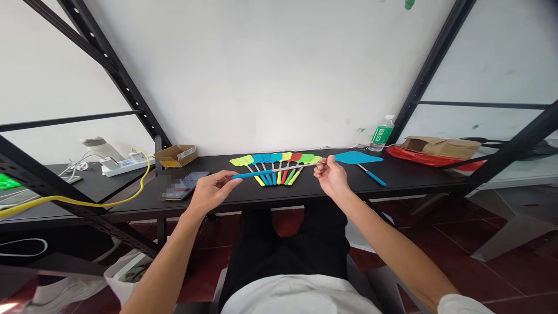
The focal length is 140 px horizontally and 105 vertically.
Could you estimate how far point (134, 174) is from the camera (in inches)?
21.70

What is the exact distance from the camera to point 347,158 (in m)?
0.365

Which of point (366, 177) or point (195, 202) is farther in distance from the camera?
point (366, 177)

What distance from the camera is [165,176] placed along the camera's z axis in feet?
1.757

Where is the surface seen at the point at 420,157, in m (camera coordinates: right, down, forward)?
(0.562, -0.001, 0.565)

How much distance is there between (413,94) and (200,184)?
2.999ft

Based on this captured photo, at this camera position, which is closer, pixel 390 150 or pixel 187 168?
pixel 187 168

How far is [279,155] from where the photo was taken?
674 millimetres

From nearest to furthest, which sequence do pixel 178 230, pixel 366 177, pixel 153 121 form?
pixel 178 230, pixel 366 177, pixel 153 121

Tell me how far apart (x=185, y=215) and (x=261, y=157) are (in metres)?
0.428

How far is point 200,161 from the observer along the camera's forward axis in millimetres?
655

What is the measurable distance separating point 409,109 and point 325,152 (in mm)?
453

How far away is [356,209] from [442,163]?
537mm

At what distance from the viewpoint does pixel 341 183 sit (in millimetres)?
312

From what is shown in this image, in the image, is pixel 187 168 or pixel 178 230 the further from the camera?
pixel 187 168

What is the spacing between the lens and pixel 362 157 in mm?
363

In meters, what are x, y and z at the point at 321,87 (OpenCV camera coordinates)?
(0.171, -0.402, 0.600)

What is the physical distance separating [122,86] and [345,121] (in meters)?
0.920

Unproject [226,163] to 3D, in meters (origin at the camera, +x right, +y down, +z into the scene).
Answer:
(-0.252, 0.036, 0.631)

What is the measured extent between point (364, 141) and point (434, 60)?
0.453 metres

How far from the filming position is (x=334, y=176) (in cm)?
32.4

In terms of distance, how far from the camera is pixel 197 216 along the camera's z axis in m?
0.267

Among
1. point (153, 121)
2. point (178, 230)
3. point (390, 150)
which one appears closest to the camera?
point (178, 230)
